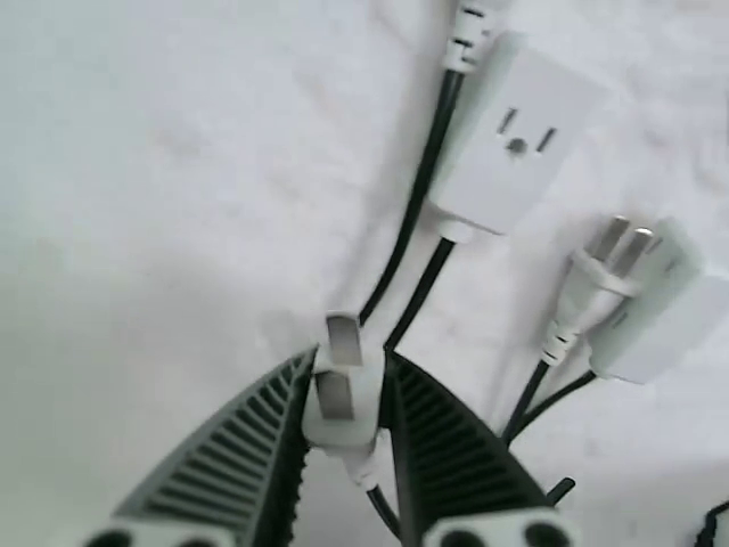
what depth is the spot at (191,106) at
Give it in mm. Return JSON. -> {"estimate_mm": 147}
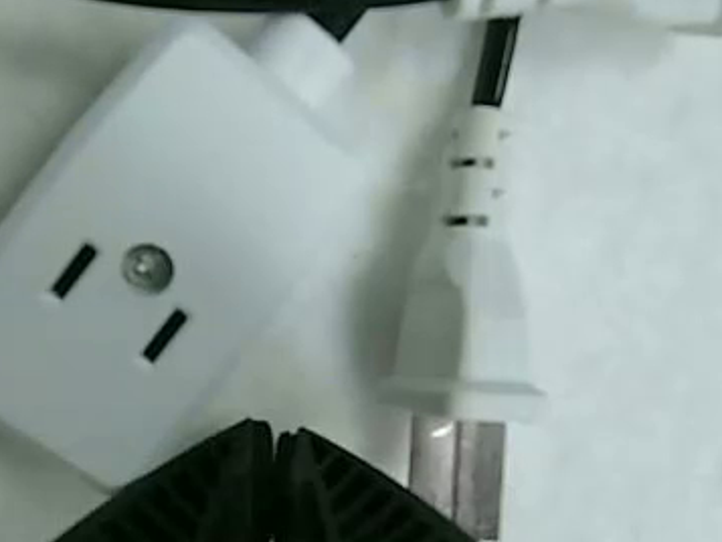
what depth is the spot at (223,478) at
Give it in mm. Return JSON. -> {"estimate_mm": 110}
